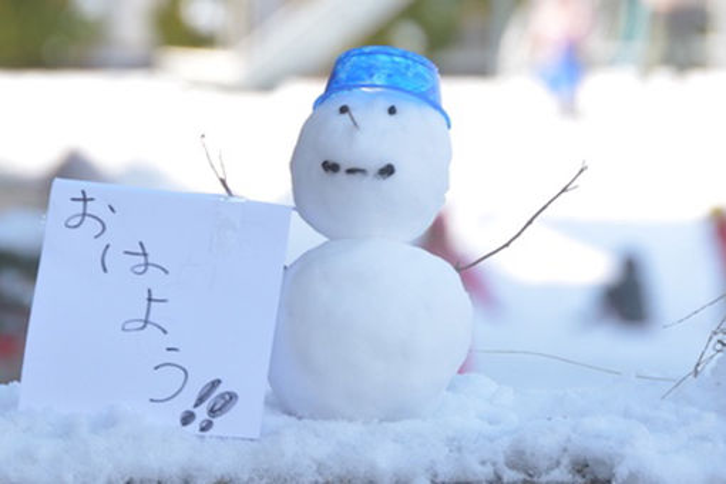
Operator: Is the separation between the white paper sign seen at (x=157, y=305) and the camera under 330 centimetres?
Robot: yes
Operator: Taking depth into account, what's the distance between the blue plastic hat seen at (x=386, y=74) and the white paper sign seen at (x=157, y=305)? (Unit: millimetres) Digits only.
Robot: 292
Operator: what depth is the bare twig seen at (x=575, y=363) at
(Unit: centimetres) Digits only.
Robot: 178.0
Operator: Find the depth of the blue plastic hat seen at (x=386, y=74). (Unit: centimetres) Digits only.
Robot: 167.4
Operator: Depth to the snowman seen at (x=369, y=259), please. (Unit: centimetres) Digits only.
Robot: 161.4
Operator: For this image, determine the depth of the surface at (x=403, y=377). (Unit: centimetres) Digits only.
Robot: 159.7
